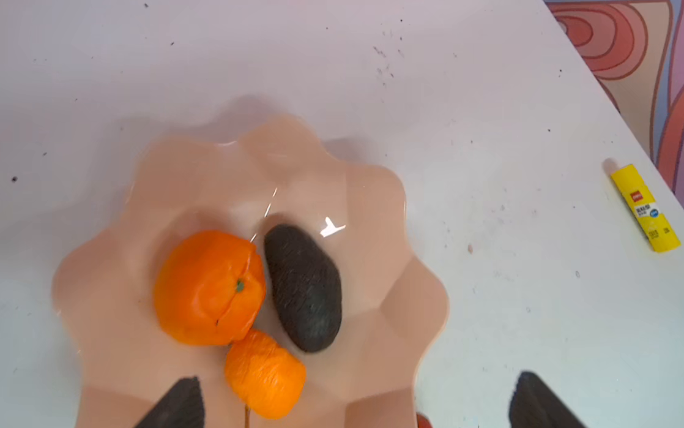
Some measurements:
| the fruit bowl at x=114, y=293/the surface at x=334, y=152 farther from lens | The surface at x=334, y=152. |
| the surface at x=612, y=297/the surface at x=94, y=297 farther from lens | The surface at x=612, y=297. |
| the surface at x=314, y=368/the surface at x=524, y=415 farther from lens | The surface at x=314, y=368. |
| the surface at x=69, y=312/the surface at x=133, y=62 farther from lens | The surface at x=133, y=62. |
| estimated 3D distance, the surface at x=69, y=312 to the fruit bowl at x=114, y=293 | 3.0 centimetres. |
